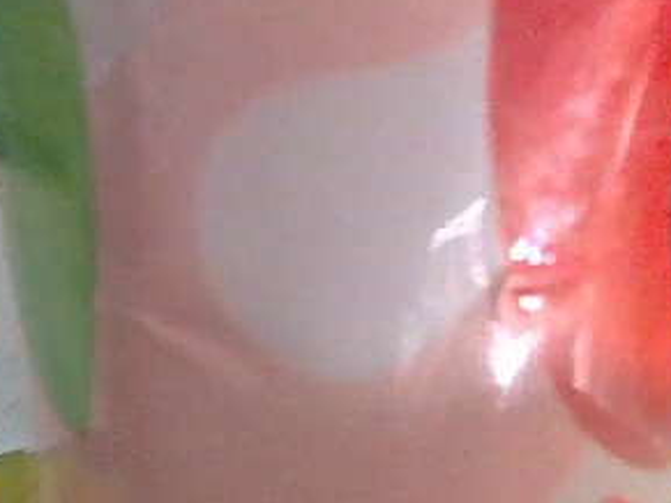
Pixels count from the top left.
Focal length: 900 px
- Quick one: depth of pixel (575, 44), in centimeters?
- Roughly 5.4 cm.
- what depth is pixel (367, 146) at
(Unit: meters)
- Roughly 0.053 m.
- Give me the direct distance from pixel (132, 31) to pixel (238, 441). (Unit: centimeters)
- Roughly 2.6 cm.
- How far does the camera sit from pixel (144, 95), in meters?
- Roughly 0.053 m.
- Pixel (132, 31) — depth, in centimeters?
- Roughly 5.3 cm.
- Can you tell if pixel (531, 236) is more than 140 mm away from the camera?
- Nope.
